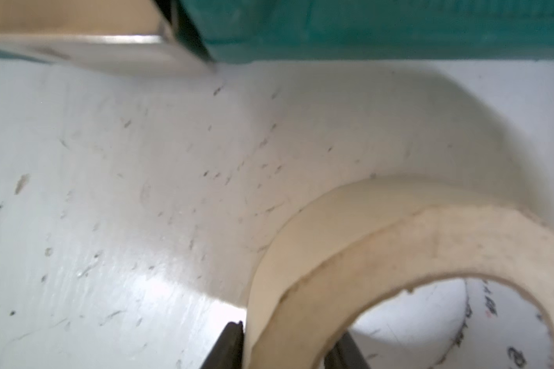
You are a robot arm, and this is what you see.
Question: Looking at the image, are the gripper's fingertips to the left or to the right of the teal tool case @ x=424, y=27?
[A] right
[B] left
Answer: B

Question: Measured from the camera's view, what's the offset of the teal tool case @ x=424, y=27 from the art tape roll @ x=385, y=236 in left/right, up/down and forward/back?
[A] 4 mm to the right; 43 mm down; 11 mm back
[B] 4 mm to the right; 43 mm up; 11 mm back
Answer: B

